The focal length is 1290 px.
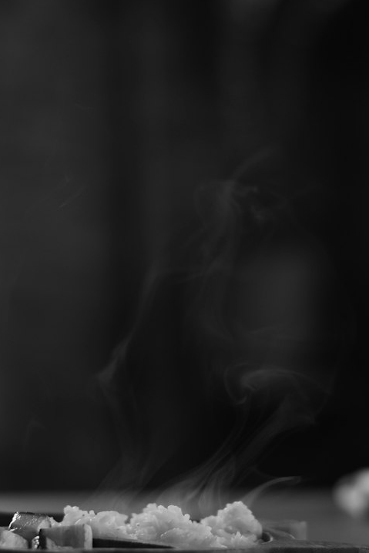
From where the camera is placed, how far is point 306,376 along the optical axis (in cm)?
320

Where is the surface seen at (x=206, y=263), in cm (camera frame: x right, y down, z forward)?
(6, -4, 346)

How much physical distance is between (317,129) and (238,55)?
27 centimetres

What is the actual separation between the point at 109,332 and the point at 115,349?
0.13 meters

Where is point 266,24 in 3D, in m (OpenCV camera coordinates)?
(0.20, -0.61, 3.16)

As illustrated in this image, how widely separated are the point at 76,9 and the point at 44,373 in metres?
0.92

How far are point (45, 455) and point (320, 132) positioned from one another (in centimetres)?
106

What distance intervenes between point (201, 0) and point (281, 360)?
924mm

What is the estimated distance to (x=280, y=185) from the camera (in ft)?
10.6

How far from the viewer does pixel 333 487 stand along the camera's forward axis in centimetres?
304

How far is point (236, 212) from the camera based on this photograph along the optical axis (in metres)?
3.07

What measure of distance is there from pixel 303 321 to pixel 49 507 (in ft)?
6.28

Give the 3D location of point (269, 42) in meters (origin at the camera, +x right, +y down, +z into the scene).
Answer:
(0.21, -0.57, 3.18)

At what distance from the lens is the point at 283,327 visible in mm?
3133

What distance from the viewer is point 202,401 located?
10.4ft

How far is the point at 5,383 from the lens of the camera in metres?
3.20

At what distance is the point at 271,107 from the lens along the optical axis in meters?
3.22

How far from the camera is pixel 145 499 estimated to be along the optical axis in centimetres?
147
